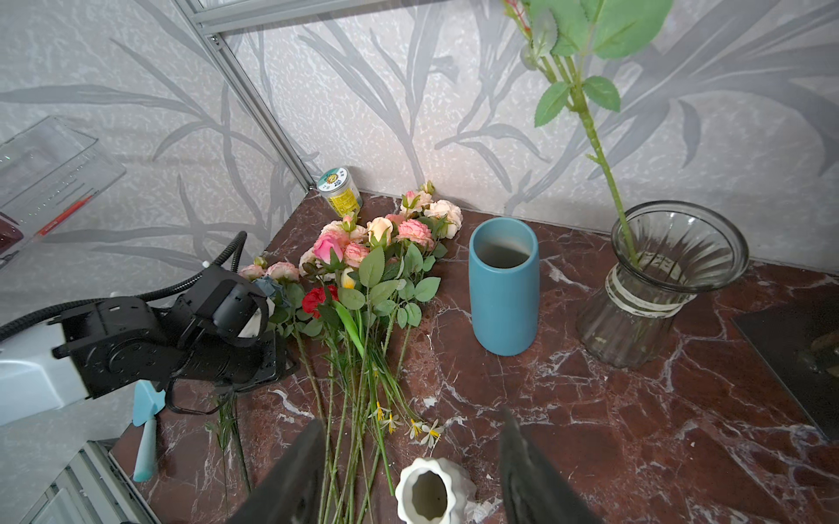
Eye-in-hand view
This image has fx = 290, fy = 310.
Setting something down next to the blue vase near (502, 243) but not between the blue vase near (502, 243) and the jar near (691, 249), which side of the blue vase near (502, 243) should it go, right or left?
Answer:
left
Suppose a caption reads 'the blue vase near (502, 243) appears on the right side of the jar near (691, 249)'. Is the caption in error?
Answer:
yes
